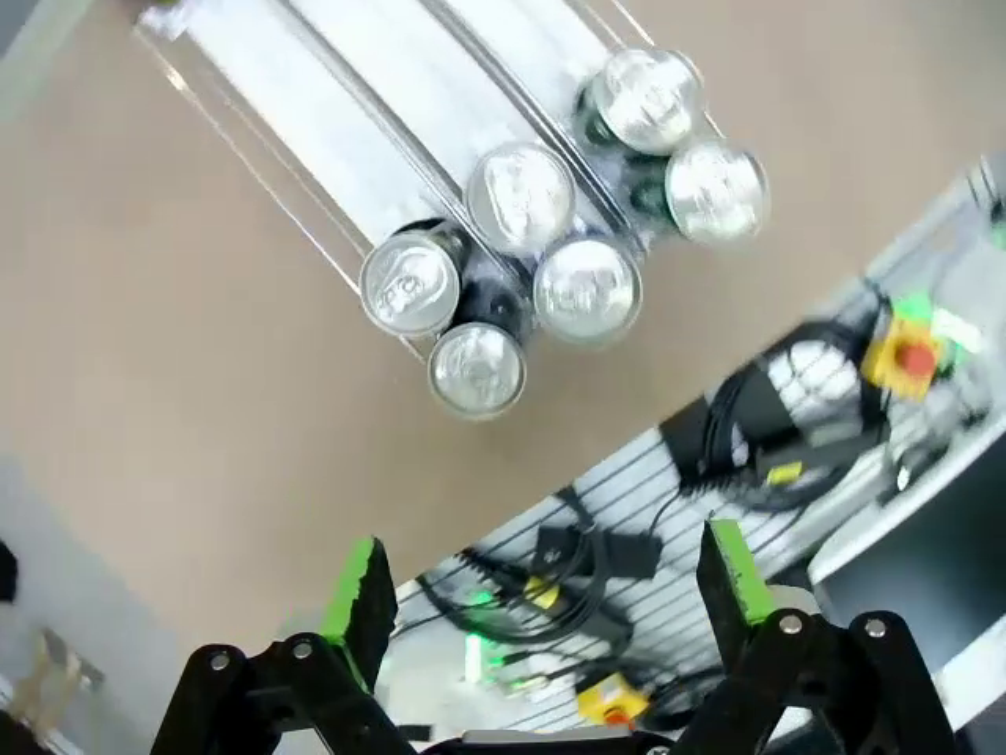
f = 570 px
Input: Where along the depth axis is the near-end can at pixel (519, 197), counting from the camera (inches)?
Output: 9.8
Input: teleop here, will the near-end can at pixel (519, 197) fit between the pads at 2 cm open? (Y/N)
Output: N
